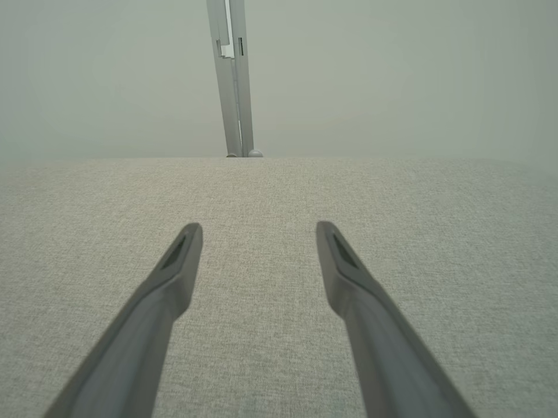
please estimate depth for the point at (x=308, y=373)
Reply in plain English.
I'd say 0.177 metres.
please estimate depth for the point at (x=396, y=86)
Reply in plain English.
I'd say 0.644 metres.
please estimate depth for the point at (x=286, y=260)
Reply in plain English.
I'd say 0.246 metres.
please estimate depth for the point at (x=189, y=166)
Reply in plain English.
I'd say 0.411 metres.
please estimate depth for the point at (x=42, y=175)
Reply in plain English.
I'd say 0.400 metres.
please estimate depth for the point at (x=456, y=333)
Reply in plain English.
I'd say 0.200 metres.
